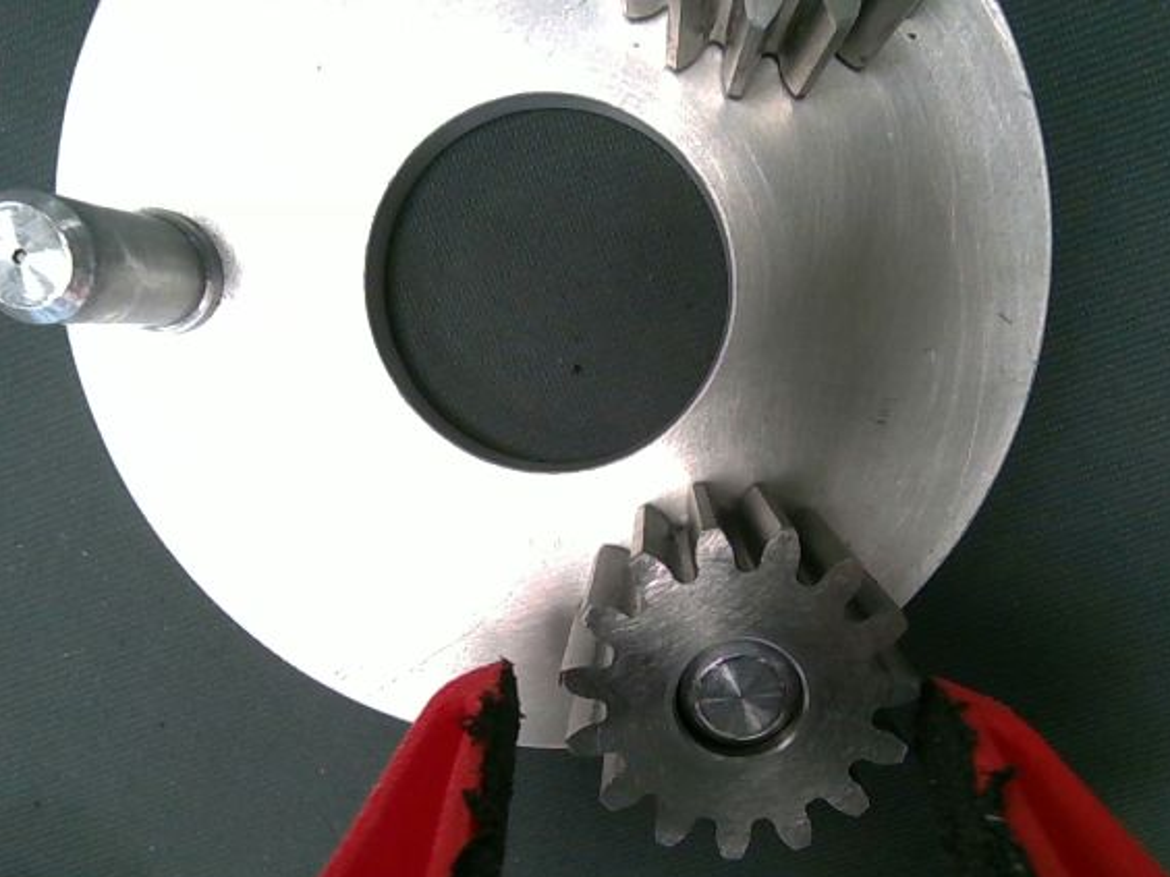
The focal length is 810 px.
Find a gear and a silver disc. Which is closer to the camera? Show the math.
Gear: at (733, 664), depth ≈ 8.9 cm
Silver disc: at (395, 560), depth ≈ 11.6 cm
Comparison: 8.9 < 11.6
Closer: gear
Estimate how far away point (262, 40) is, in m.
0.101
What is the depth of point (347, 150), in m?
0.104
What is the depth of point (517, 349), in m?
0.117
